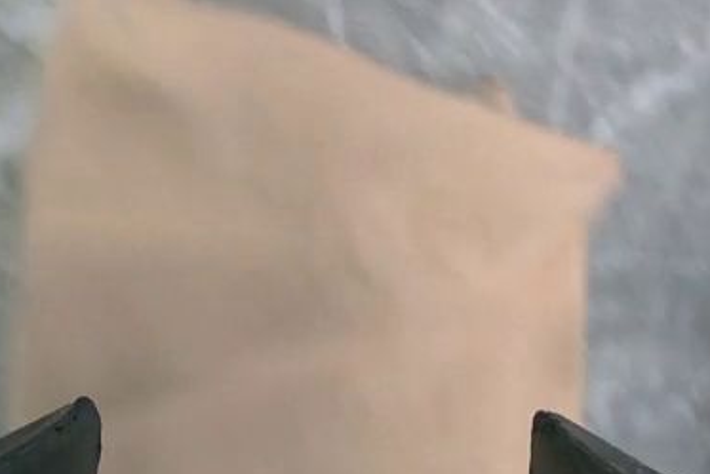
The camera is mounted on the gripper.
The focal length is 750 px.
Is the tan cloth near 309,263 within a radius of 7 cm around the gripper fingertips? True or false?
false
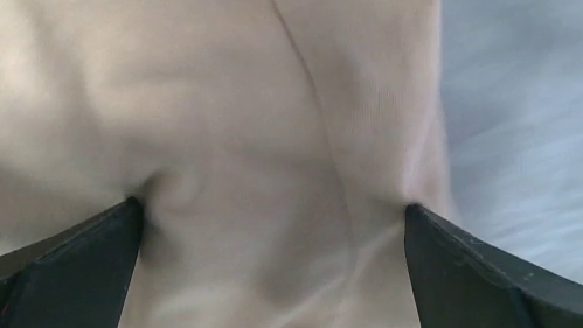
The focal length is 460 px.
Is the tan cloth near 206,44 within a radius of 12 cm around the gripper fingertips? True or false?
true
